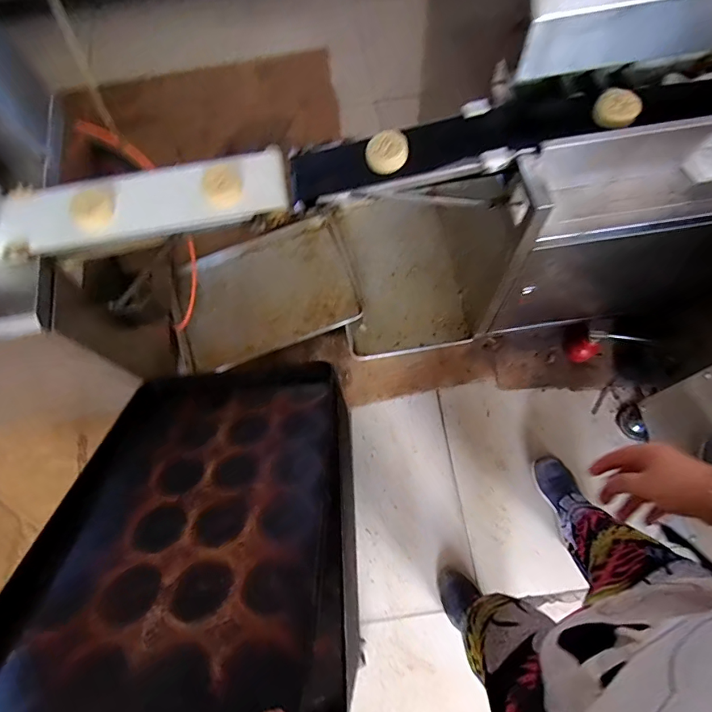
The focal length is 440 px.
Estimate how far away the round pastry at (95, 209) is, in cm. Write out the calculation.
Edge pixels: (69, 209), (114, 209)
Actual size ≈ 8.1 cm
Size in the image = 114 - 69 = 45 px
Depth = focal length × actual size / size in the image = 440 × 8.1 / 45 = 79.2 cm
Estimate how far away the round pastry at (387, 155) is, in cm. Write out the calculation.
Edge pixels: (387, 129), (387, 175)
Actual size ≈ 8.2 cm
Size in the image = 175 - 129 = 46 px
Depth = focal length × actual size / size in the image = 440 × 8.2 / 46 = 78.4 cm
